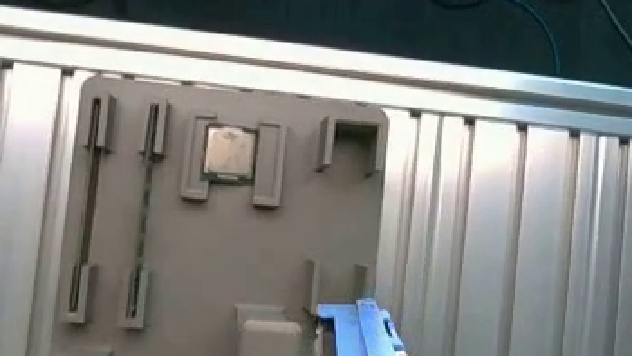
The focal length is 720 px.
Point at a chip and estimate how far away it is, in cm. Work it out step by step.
Position in the image: (230, 154)
Endpoints: (227, 180), (231, 126)
Size in pixels = √((231 - 227)² + (180 - 126)²) = 54 px
Physical size ≈ 3.6 cm
Distance = focal length · physical size / size in pixels = 720 · 3.6 / 54 = 48.0 cm
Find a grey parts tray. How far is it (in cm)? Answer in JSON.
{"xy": [233, 268], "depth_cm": 47.4}
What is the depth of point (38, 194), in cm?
47.1
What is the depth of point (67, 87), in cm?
47.9
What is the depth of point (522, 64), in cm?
138.4
